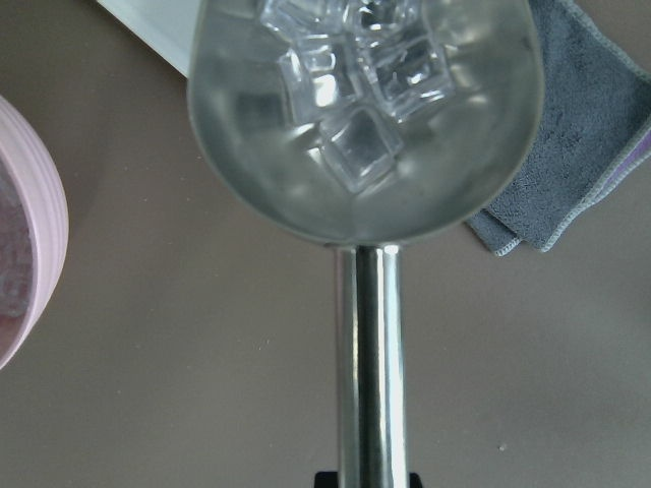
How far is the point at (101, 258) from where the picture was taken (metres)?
0.326 metres
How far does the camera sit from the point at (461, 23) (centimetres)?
16.4 centimetres
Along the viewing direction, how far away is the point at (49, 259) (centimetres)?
24.1 centimetres
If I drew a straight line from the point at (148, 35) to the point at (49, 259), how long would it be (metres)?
0.140 metres
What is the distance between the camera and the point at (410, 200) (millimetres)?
143 millimetres
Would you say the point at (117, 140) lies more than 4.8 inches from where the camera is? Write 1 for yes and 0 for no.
1
